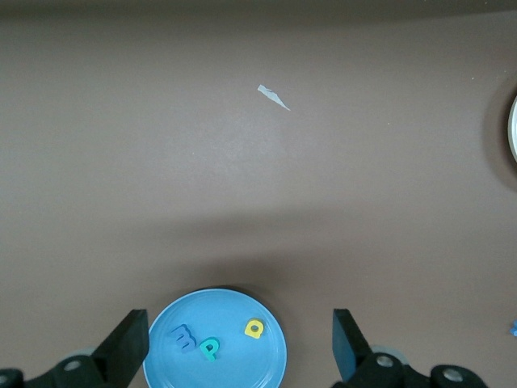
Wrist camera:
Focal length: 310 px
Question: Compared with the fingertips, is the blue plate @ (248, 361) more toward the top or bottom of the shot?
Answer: bottom

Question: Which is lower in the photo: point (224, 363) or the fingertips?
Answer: point (224, 363)

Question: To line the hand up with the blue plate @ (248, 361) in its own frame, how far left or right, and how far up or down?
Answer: 0.8 cm to the left, then 20.1 cm down

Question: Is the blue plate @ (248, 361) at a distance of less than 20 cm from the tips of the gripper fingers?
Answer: no

